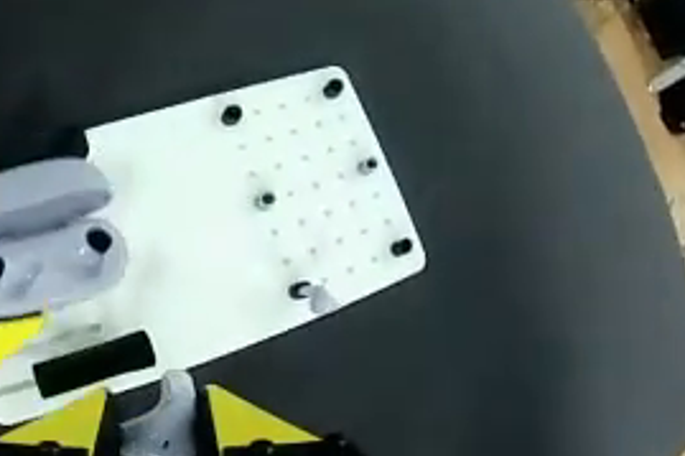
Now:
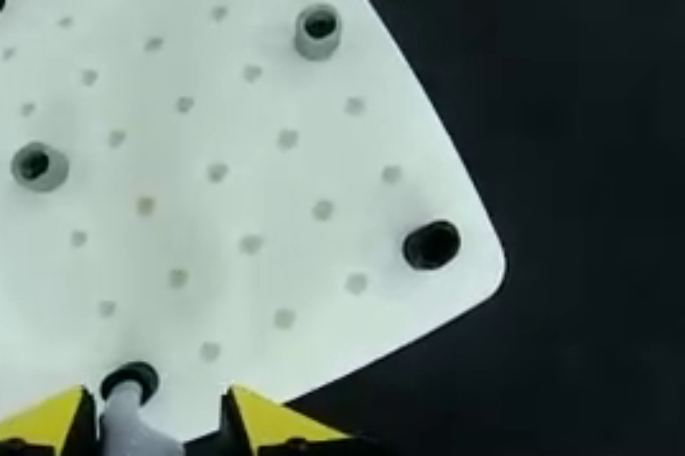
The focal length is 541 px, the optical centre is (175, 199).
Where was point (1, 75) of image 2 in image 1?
[238, 155]
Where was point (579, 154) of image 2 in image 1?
[453, 224]
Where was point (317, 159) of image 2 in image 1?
[362, 212]
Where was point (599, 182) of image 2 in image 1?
[461, 235]
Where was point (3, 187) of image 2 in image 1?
[242, 206]
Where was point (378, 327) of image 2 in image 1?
[381, 276]
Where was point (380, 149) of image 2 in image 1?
[384, 212]
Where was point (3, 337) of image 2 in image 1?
[240, 270]
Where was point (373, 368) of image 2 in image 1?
[377, 293]
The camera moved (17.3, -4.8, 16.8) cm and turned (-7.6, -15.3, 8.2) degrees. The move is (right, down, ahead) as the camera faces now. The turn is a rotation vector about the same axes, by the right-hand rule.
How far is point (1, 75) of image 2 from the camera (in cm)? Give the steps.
Match in image 1: (238, 155)
Lens distortion: too large to triangulate
Depth by eye ≈ 15.0 cm
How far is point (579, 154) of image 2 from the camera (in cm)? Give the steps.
Match in image 1: (453, 224)
Lens distortion: too large to triangulate
Depth by eye ≈ 12.3 cm
